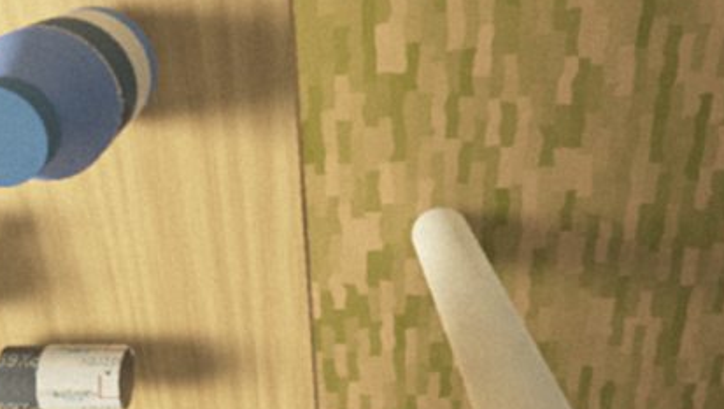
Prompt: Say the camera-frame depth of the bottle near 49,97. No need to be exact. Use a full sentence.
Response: The image puts the bottle near 49,97 at a depth of 8 inches.

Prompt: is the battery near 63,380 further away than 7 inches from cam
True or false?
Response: true

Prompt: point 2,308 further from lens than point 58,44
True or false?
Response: true

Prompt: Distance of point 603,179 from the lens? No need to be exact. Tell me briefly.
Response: Point 603,179 sits 45 inches from the camera.

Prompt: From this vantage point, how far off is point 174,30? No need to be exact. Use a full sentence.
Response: In this image, the depth of point 174,30 is roughly 11 inches.

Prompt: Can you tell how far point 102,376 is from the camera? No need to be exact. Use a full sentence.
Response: Relative to the camera, point 102,376 sits at a depth of 12 inches.

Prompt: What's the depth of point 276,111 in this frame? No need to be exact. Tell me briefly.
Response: The camera sees point 276,111 at a depth of 12 inches.

